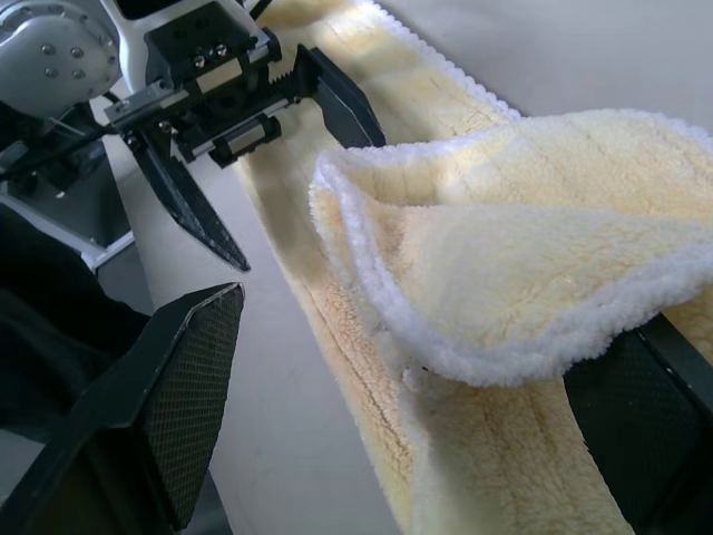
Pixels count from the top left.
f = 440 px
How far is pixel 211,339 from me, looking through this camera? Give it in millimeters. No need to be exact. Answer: Close to 80 mm.
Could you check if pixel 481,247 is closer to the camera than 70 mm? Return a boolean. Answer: False
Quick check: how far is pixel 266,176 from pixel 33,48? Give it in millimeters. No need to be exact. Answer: 119 mm
